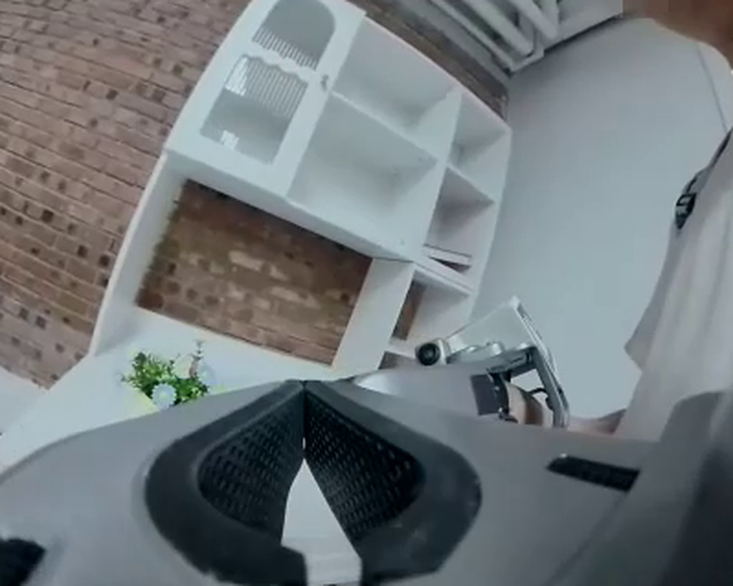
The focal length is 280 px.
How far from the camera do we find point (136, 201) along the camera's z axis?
2.111 ft

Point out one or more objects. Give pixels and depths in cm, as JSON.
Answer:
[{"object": "flower pot", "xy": [162, 384], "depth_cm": 34.4}]

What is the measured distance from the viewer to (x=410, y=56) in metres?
0.713

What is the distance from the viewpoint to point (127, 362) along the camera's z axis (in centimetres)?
51.4

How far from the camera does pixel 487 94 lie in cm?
130.9

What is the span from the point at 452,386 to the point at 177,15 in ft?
4.302

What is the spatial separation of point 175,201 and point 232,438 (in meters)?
0.907

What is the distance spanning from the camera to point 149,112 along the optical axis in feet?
1.960

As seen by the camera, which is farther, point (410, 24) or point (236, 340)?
point (410, 24)

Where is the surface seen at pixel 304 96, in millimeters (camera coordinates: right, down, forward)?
(-132, -471, 552)

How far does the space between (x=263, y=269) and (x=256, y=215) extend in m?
0.184

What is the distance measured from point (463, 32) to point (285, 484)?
1964 mm

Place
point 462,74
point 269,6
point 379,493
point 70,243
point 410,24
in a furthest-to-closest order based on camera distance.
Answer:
point 462,74, point 410,24, point 70,243, point 269,6, point 379,493

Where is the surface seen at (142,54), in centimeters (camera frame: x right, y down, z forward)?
(-73.1, -80.8, 52.4)

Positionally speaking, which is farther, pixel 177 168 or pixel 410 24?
pixel 410 24

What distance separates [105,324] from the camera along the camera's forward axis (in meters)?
0.459

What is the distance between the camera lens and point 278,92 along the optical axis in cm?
53.2

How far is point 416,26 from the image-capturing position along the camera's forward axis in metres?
1.033
